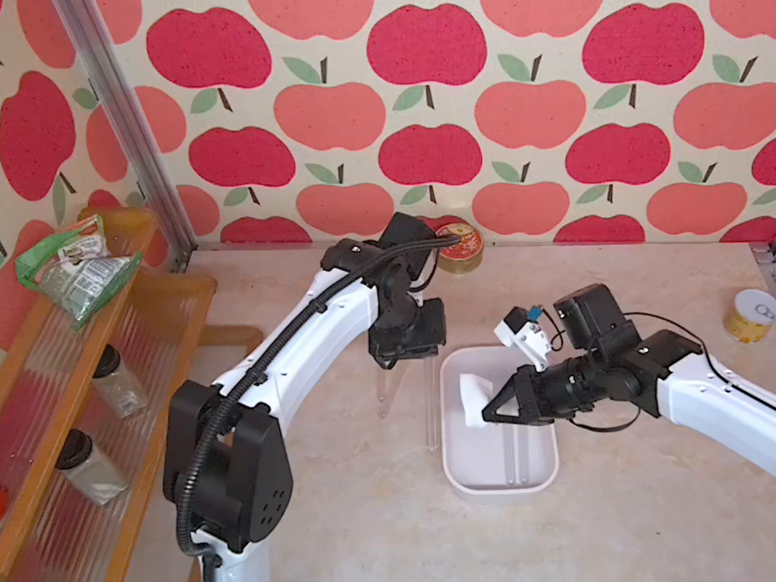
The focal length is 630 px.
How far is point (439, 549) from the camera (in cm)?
86.5
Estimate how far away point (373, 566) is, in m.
0.848
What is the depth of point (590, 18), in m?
0.946
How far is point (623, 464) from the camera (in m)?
0.945
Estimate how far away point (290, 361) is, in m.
0.540
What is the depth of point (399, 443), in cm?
96.6
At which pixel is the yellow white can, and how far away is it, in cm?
(753, 314), 105.7 cm
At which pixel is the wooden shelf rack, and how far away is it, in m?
(52, 432), 0.656 m
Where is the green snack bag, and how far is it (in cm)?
(74, 267), 74.3 cm
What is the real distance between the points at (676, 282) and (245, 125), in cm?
82.6
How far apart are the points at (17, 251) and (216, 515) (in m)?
0.500
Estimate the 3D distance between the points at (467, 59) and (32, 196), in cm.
64.5
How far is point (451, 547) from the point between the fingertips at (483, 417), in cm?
20.6
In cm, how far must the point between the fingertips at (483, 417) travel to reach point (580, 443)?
24.0
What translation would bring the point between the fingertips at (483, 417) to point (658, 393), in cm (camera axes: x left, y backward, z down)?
-16.0, 19.9, -5.9
